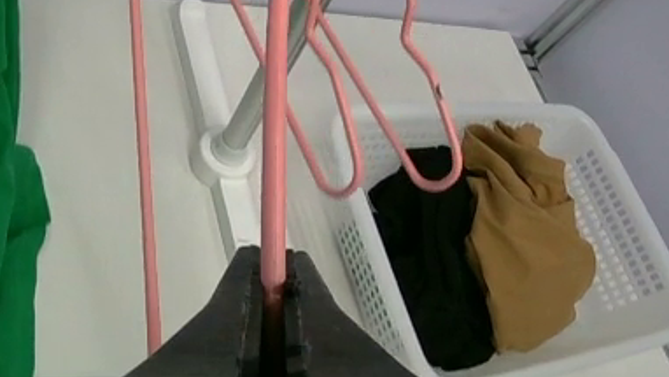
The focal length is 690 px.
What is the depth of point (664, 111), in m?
0.848
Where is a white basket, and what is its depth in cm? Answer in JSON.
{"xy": [634, 309], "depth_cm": 69.3}
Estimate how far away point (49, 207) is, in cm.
56.1
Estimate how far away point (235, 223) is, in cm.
60.3
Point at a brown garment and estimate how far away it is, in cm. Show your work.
Position in the image: (529, 256)
Opposite edges: (489, 127), (555, 334)
Span in the image = sqrt((555 - 489)**2 + (334 - 127)**2) = 217 px
Physical span ~ 20.4 cm
Distance from the camera = focal length * physical span / span in the image = 690 * 20.4 / 217 = 64.9 cm
